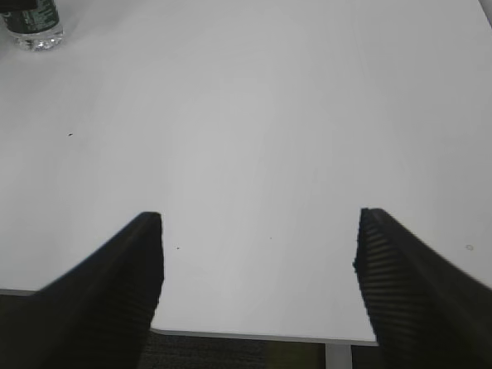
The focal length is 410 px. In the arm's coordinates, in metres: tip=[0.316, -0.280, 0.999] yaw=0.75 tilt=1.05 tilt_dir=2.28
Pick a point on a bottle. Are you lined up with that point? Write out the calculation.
Bottle: at (32, 14)
Where the gripper would land if it went straight down: below the picture
Gap right in the picture ≈ -0.232 m
Gap up in the picture ≈ 0.341 m
Picture right, in the arm's axes = (cos(yaw), sin(yaw)) = (cos(0.75), sin(0.75)) = (0.732, 0.682)
Picture up, in the arm's axes = (-sin(yaw), cos(yaw)) = (-0.682, 0.732)
Move = gap right · picture right + gap up · picture up = -0.232 · (0.732, 0.682) + 0.341 · (-0.682, 0.732) = (-0.402, 0.091) m
New position = tip + move = (0.316, -0.280) + (-0.402, 0.091) = (-0.086, -0.189) m
Length of the move = √((-0.402)² + 0.091²) = 0.412 m
Lined up (within 0.02 m)? 0.412 ≥ 0.02, so no
